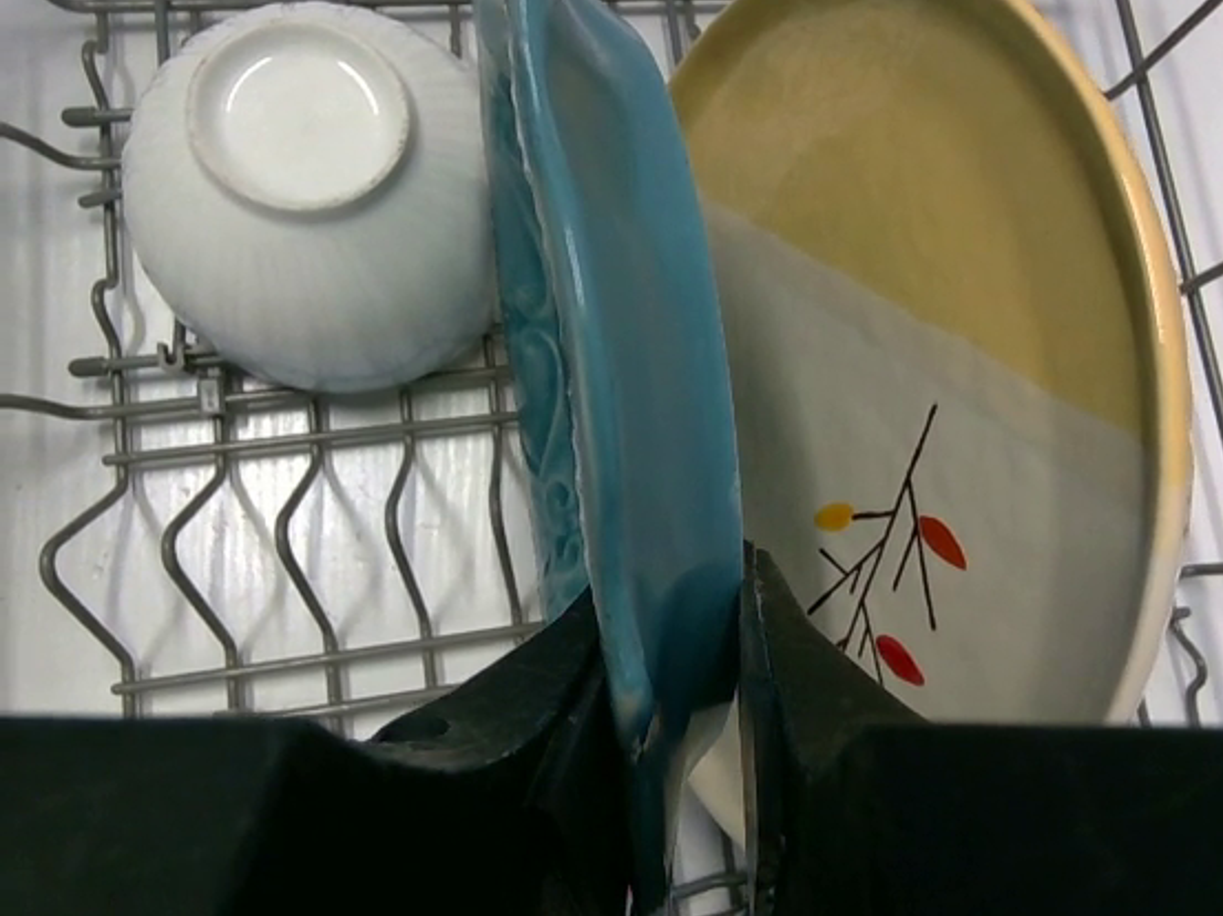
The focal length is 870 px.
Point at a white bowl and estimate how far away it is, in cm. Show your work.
Position in the image: (306, 204)
Edges: (295, 6), (317, 390)
Size in the image = sqrt((317 - 295)^2 + (390 - 6)^2) = 385 px
Real size ≈ 10.5 cm
Distance = focal length * real size / size in the image = 870 * 10.5 / 385 = 23.7 cm
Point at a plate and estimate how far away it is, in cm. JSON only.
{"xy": [952, 299], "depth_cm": 15.6}
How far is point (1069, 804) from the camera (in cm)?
3.1
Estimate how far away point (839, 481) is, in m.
0.187
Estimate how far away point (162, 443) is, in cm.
27.6
